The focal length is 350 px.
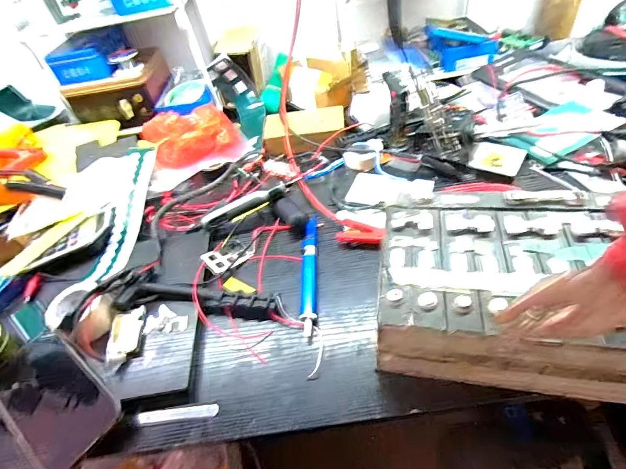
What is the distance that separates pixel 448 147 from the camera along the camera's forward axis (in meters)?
0.593

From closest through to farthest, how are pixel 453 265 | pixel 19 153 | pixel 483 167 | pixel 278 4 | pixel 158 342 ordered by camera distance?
1. pixel 453 265
2. pixel 158 342
3. pixel 483 167
4. pixel 19 153
5. pixel 278 4

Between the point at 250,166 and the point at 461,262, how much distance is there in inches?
16.83

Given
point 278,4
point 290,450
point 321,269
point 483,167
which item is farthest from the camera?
point 290,450

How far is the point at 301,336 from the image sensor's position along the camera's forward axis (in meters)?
0.408

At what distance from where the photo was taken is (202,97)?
0.723 m

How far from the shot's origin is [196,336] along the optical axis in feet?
1.355

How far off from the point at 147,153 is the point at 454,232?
537 millimetres

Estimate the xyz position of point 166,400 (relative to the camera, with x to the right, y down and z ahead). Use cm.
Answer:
(-15.4, 17.5, 36.9)

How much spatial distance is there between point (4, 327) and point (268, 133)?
0.480 metres

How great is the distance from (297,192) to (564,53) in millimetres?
600

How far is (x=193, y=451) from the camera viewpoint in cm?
68.1

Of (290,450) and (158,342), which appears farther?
(290,450)

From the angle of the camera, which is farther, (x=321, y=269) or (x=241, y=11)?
(x=241, y=11)

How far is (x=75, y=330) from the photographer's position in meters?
0.382

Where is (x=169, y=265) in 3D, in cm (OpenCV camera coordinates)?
(-20.9, 4.5, 51.2)

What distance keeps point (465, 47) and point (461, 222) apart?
51.7 centimetres

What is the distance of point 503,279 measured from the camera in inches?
12.24

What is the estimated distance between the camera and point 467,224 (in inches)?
13.90

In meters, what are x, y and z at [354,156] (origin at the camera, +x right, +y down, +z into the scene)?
(0.073, -0.136, 0.609)

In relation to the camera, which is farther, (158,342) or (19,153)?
(19,153)

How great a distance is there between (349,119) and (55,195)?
0.529 m

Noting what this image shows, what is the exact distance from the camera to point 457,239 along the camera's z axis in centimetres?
34.9
